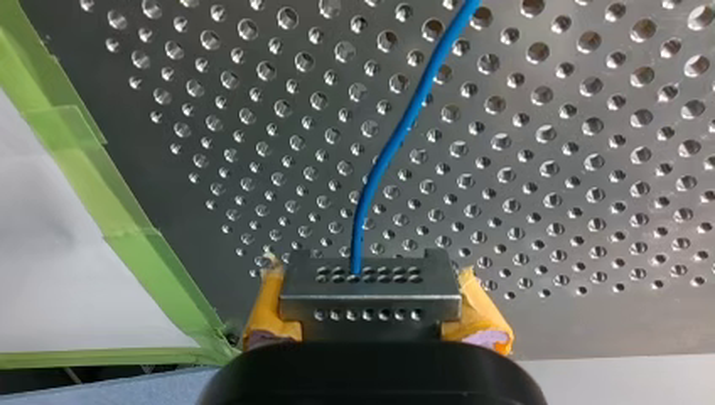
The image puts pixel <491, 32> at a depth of 8.4 in.
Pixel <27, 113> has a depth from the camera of 11.2 in.
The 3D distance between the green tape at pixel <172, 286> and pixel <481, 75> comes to 10.3 in.
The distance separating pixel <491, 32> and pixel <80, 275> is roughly 13.2 in.
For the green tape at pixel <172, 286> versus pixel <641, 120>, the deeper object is the green tape at pixel <172, 286>.
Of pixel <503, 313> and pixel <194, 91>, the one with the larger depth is pixel <503, 313>.
